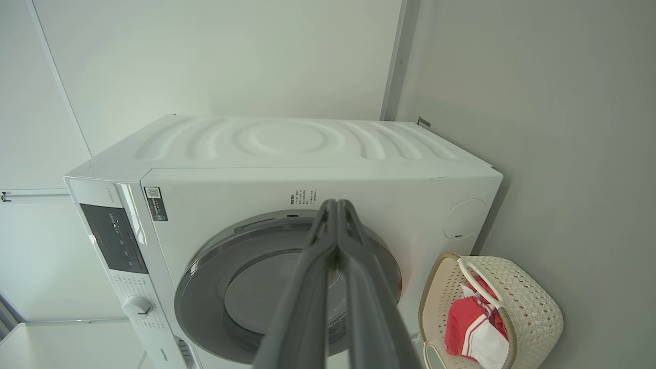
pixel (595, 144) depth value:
14.9 in
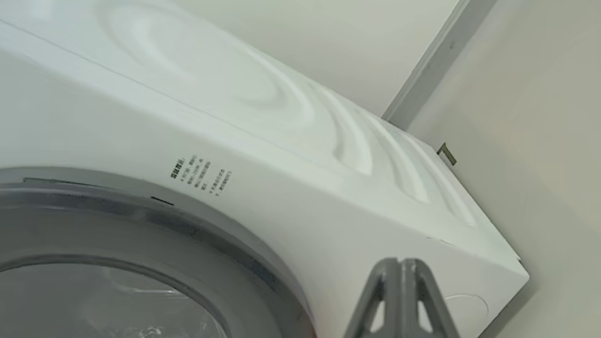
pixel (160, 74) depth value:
18.8 in
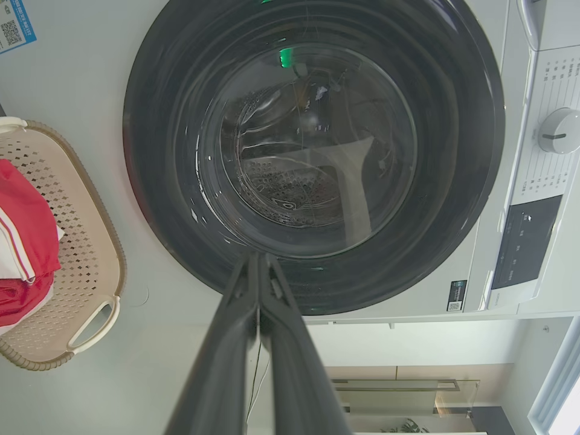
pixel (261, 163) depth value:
18.0 in
